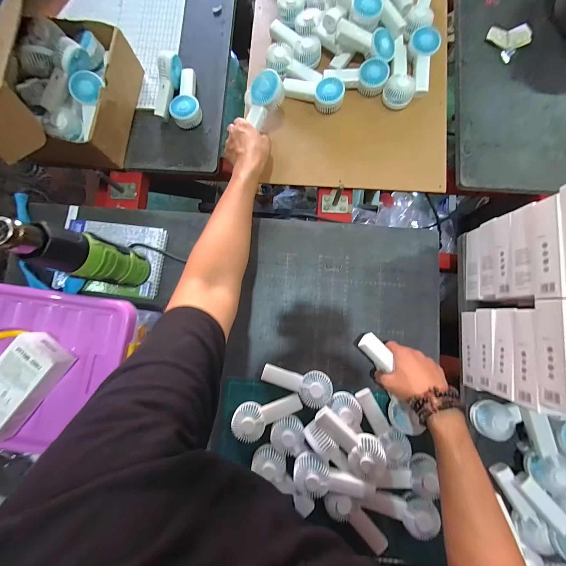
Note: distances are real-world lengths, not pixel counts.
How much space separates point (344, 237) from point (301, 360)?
27.8 centimetres

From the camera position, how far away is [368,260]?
1.824 ft

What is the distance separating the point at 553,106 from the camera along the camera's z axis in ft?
1.941

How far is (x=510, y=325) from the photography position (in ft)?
1.364

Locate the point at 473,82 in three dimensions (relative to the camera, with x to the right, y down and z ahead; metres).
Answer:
(0.446, -0.469, 0.601)

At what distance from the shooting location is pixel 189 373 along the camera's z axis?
8.60 inches

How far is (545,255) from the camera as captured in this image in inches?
14.25

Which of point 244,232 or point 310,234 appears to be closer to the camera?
point 244,232

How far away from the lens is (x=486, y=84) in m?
0.600

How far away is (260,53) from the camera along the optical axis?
0.619 m

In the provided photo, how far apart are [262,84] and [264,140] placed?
106mm

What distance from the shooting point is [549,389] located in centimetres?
34.2

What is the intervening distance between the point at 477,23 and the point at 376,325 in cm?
77.3

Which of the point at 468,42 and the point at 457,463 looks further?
the point at 468,42

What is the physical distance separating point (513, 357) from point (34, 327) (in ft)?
2.468

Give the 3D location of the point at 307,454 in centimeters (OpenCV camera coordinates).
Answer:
(4.6, 31.8, 47.5)

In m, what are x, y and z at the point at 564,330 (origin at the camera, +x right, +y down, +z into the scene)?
(0.364, 0.061, 0.331)

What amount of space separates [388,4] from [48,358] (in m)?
0.908

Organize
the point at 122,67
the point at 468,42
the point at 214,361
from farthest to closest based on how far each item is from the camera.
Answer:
the point at 468,42
the point at 122,67
the point at 214,361

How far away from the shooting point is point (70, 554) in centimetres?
11.0

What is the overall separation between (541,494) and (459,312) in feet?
1.074

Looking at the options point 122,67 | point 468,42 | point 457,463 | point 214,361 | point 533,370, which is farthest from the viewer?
point 468,42
